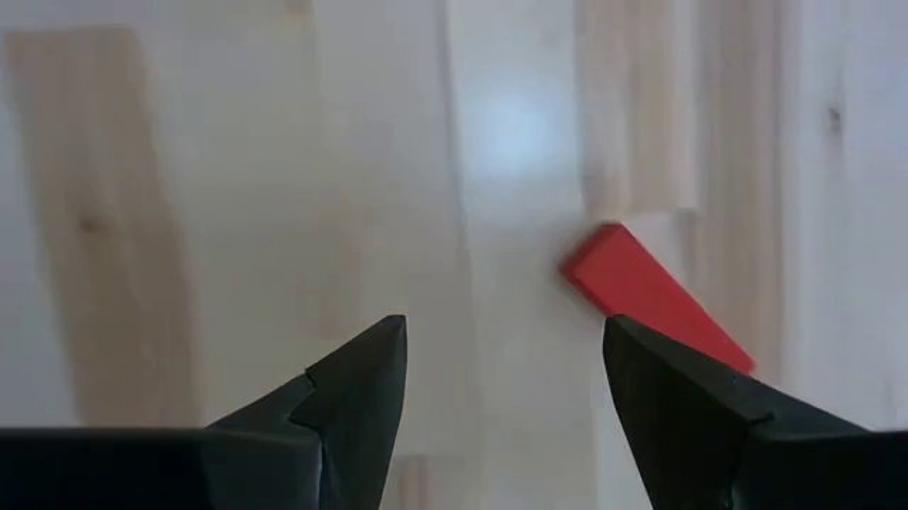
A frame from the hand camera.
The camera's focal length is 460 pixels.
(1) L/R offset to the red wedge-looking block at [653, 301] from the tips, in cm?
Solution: Right by 5.5 cm
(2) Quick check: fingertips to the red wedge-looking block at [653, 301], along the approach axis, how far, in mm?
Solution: Approx. 46 mm
